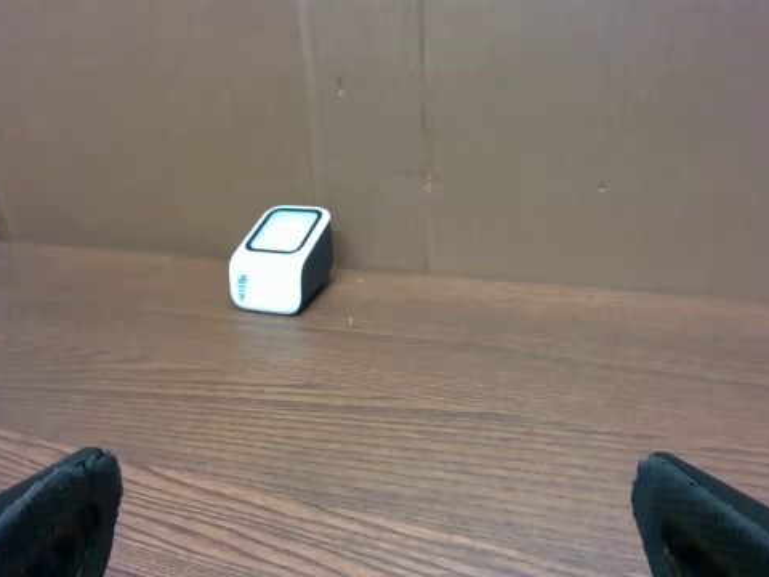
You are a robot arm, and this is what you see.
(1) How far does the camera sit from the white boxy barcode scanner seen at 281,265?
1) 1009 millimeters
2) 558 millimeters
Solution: 2
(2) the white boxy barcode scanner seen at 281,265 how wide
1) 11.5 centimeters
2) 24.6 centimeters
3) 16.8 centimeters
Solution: 1
